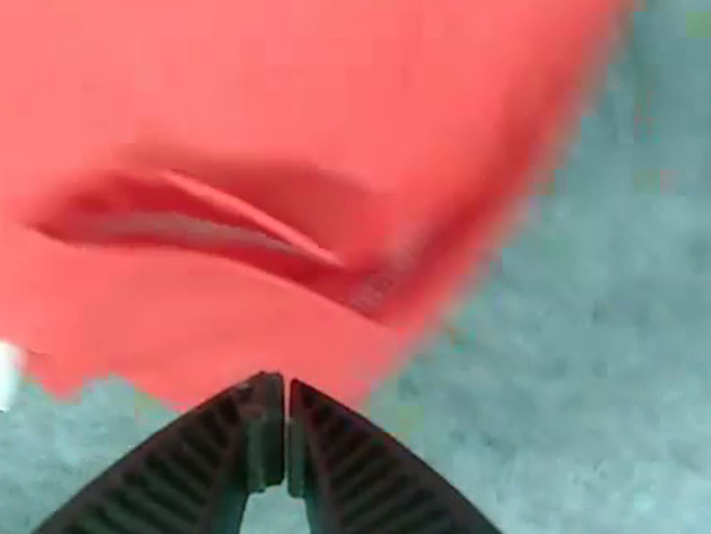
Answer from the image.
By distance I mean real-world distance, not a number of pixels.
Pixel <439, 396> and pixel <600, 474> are six centimetres apart.
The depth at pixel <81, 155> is eighteen centimetres.
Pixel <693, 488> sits twenty-two centimetres from the camera.
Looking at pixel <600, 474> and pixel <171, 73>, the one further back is pixel <600, 474>.
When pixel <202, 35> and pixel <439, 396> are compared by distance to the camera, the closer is pixel <202, 35>.
